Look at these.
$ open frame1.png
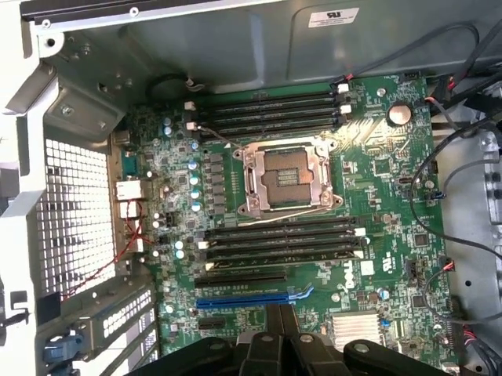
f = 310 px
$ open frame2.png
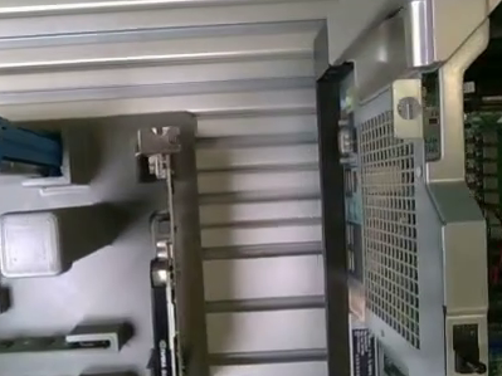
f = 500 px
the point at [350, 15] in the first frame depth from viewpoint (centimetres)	19.8
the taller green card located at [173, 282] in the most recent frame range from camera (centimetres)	27.8
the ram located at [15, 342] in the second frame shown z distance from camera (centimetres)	33.4
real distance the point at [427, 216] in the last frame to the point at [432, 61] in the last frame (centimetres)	6.2
